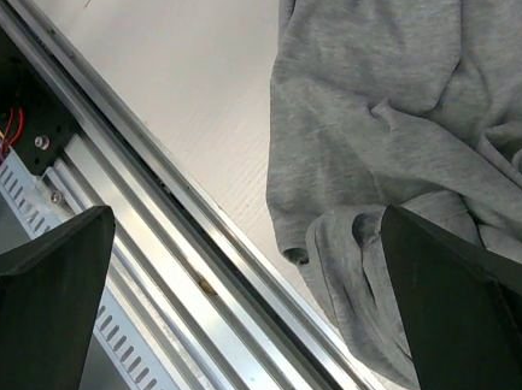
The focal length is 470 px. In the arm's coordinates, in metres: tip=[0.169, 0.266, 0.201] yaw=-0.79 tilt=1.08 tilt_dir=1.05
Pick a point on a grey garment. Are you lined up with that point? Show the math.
Grey garment: at (438, 90)
Spot straight below the gripper: (358, 221)
Gap right in the image ≈ 0.046 m
Gap up in the image ≈ 0.078 m
Image right, in the arm's axes = (cos(yaw), sin(yaw)) = (cos(-0.79), sin(-0.79)) = (0.704, -0.710)
Image up, in the arm's axes = (-sin(yaw), cos(yaw)) = (0.710, 0.704)
Move = gap right × image right + gap up × image up = 0.046 × (0.704, -0.710) + 0.078 × (0.710, 0.704) = (0.088, 0.022) m
Goal = tip + move = (0.169, 0.266) + (0.088, 0.022) = (0.257, 0.288) m
Length of the move = √(0.088² + 0.022²) = 0.091 m
Lined up (within 0.02 m)? 0.091 ≥ 0.02, so no
